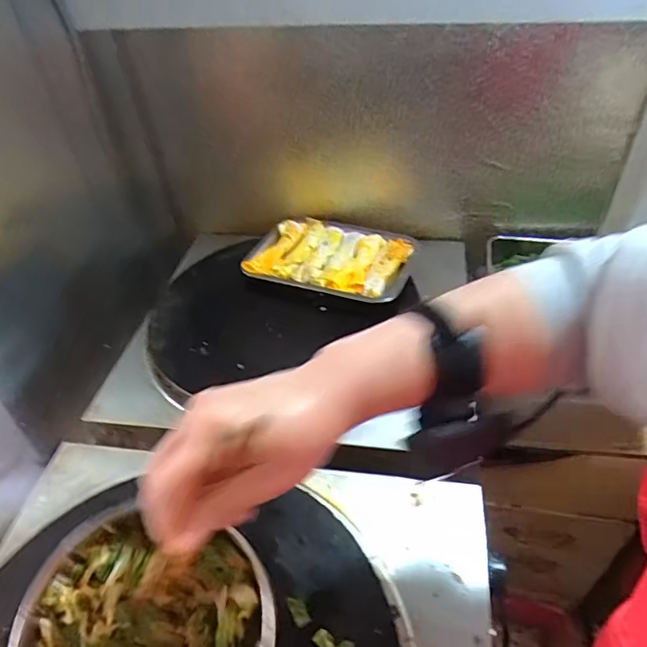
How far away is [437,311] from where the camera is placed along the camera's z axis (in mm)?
313

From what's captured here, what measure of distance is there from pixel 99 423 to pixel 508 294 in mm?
528

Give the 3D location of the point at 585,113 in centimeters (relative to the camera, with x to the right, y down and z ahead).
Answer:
(36.4, -29.2, 69.8)

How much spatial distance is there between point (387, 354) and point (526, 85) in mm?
570

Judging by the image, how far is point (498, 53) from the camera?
65.0cm

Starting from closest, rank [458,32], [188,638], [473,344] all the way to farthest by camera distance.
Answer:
[473,344] → [188,638] → [458,32]

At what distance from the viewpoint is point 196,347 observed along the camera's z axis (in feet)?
2.218

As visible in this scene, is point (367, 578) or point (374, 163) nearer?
point (367, 578)

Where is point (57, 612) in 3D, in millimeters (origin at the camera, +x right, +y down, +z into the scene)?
(-176, 192, 332)

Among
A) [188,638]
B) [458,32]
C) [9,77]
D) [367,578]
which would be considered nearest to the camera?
[188,638]

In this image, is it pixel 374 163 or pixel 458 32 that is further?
pixel 374 163

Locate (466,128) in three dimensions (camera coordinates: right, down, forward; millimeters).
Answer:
(210, -288, 739)

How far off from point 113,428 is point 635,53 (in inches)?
33.14

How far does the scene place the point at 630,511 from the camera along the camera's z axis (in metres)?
0.788

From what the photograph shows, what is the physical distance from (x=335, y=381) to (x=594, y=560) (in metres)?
0.866

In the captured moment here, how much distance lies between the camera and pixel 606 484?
0.745 metres

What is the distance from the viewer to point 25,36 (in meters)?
0.662

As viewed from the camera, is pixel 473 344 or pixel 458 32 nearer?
pixel 473 344

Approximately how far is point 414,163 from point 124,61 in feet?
1.530

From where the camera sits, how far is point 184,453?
0.807ft

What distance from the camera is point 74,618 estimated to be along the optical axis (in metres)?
0.327

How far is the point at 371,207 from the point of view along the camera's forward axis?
2.832 feet

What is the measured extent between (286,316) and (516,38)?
47.0 centimetres
